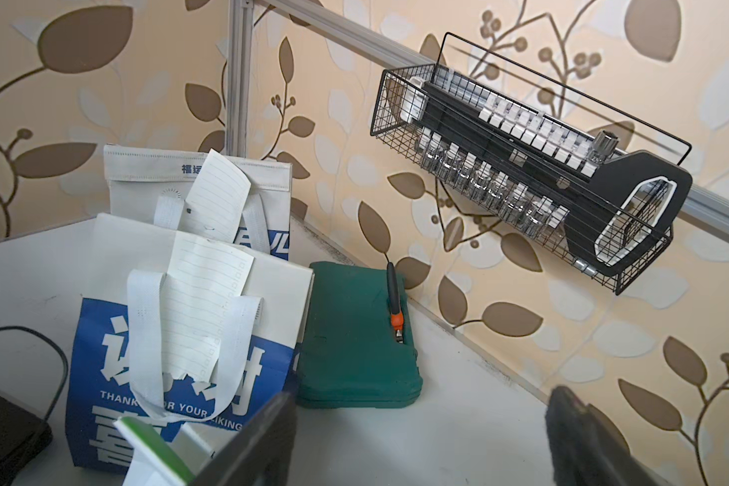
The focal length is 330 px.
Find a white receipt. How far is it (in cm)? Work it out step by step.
Position in the image: (215, 199)
Edges: (191, 188), (244, 204)
Apparent span = √((244 - 191)² + (204 - 188)²) = 55 px
Physical span ≈ 6.7 cm
Distance from the camera = focal length × physical span / apparent span = 330 × 6.7 / 55 = 40.2 cm
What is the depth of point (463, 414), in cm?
55.8
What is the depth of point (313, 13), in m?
0.632
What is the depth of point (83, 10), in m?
0.525
